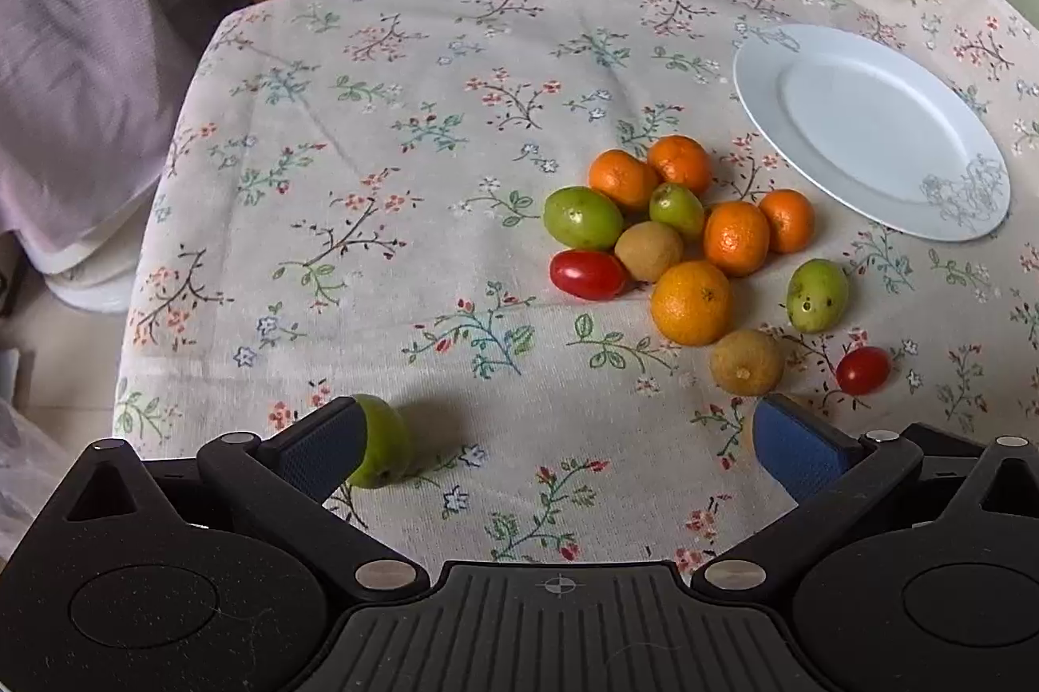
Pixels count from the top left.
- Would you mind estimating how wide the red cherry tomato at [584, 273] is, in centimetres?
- 2.0 centimetres or so.
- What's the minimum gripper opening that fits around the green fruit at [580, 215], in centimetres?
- I'd say 3.5 centimetres.
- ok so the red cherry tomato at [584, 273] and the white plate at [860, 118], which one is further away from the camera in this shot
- The white plate is the more distant one.
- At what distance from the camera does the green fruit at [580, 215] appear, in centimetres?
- 25.1 centimetres.
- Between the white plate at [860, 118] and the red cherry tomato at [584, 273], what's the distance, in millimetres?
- My estimate is 234 millimetres.
